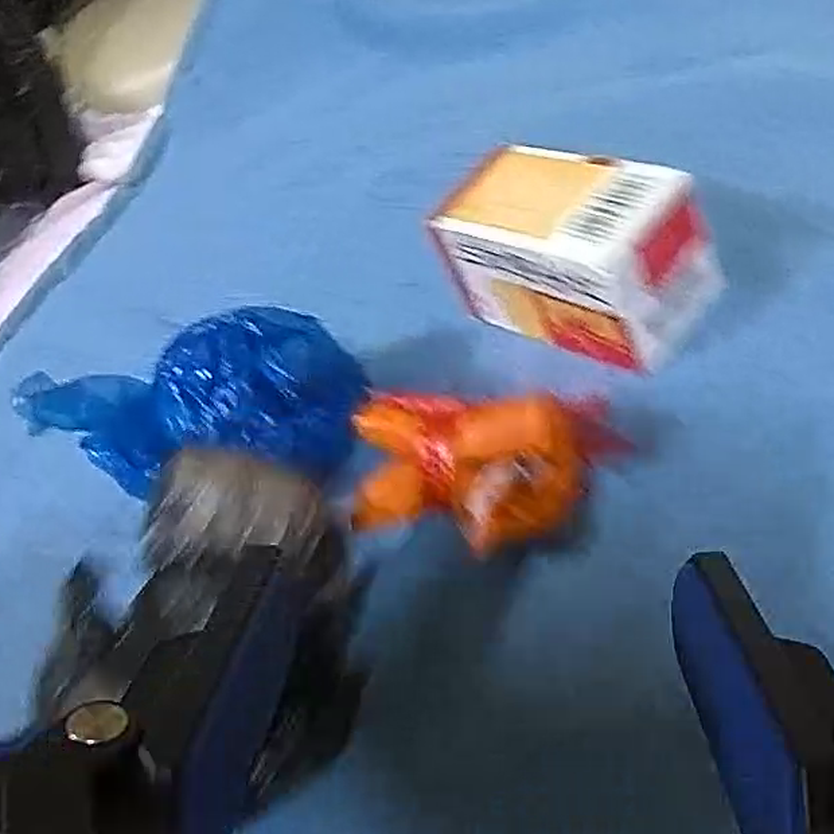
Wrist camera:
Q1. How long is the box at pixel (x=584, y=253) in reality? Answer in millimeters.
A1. 99

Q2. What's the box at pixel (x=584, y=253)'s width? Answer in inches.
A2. 2.5

